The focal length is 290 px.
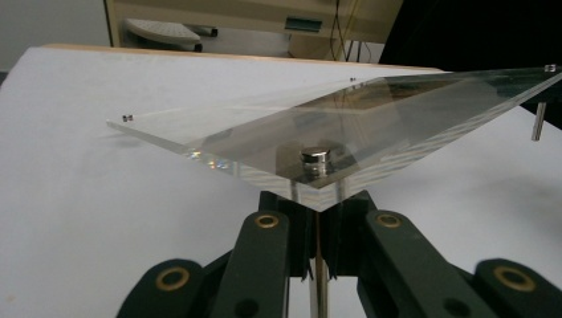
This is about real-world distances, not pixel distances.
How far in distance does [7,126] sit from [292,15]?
1.43 meters

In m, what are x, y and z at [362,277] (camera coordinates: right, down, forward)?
(0.022, 0.032, 0.078)

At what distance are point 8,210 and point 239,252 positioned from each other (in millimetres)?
203

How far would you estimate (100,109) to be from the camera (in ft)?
0.90

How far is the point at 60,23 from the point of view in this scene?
1.03m

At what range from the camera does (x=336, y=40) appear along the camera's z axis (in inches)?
63.65

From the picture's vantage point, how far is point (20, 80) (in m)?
0.28

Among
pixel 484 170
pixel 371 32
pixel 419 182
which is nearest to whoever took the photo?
pixel 419 182

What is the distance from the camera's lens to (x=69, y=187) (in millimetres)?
203

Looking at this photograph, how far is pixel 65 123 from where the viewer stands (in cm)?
25.0

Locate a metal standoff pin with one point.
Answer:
(316,159)

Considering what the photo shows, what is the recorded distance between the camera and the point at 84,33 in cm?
109.9

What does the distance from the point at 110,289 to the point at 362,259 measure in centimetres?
15.1

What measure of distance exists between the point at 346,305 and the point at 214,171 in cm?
14.6

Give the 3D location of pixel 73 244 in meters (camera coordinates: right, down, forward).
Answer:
(-0.127, 0.052, 0.174)

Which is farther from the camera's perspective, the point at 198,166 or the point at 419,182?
the point at 419,182

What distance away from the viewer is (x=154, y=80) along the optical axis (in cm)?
33.5

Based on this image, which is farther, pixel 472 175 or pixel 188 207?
pixel 472 175
